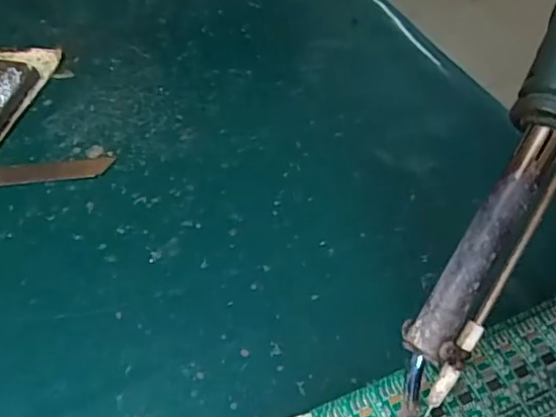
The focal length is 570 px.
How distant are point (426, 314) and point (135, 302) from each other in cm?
17.3

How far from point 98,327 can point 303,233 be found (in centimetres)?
12.3

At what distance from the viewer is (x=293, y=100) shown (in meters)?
0.41

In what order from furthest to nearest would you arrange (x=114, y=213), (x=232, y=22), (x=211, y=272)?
(x=232, y=22) > (x=114, y=213) > (x=211, y=272)

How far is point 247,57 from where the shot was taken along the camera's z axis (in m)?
0.45

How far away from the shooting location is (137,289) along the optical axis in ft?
1.00

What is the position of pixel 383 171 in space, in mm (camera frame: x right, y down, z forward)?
(66, -23, 356)

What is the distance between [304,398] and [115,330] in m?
0.10

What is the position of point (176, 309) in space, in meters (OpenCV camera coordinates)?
(-0.054, 0.053, 0.298)

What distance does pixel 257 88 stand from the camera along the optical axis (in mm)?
420

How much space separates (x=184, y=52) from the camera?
17.99 inches

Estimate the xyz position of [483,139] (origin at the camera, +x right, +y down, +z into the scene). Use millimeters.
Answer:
(128, -43, 359)

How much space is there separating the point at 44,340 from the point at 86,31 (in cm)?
29.5

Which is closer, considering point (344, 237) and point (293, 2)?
point (344, 237)

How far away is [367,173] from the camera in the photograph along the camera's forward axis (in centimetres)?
35.6

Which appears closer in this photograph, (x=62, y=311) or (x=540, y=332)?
(x=540, y=332)

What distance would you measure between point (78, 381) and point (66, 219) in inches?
4.31

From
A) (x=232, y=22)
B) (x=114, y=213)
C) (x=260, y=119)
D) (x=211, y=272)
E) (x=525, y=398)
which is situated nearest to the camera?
(x=525, y=398)

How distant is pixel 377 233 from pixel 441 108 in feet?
0.38

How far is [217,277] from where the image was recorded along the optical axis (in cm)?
30.9

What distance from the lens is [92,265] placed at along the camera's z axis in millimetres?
320

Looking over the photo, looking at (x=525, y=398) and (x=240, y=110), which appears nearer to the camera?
(x=525, y=398)

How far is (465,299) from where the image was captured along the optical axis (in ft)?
0.59
